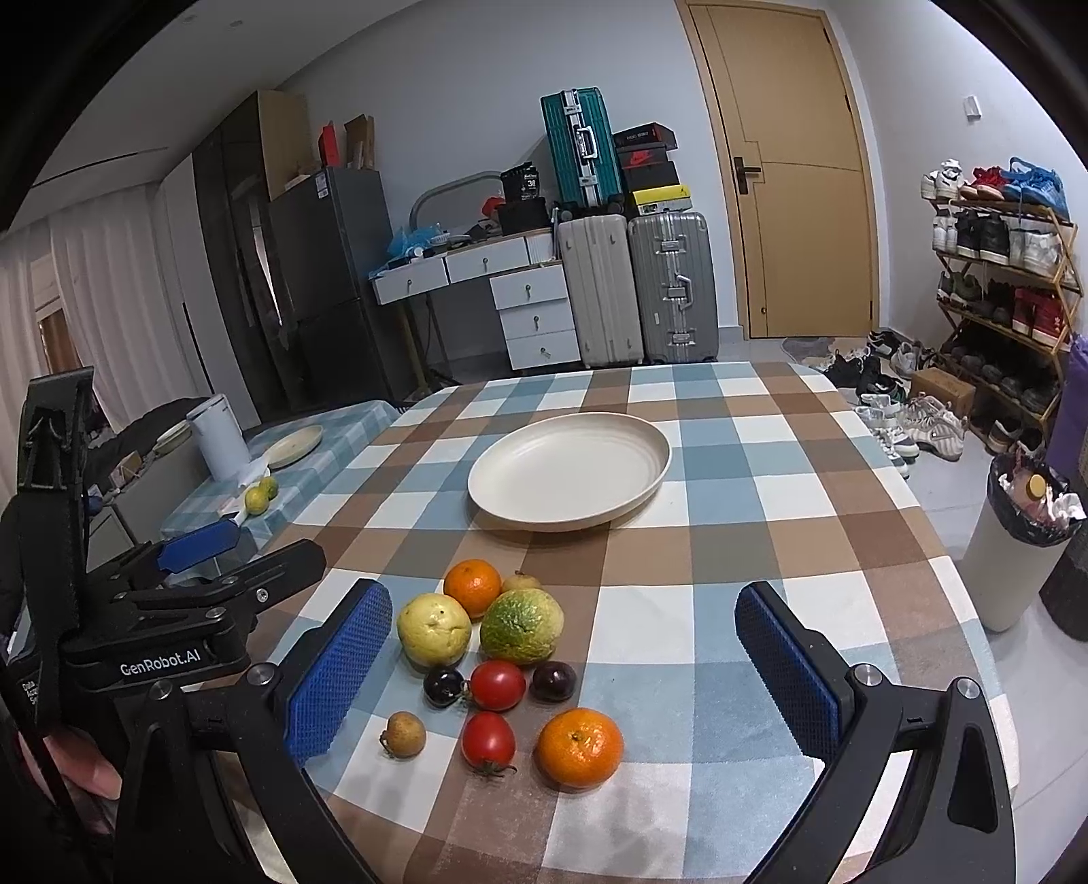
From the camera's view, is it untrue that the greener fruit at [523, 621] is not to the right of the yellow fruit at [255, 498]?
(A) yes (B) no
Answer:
(A)
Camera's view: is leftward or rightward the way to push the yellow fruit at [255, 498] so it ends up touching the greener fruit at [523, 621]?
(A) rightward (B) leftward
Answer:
(A)
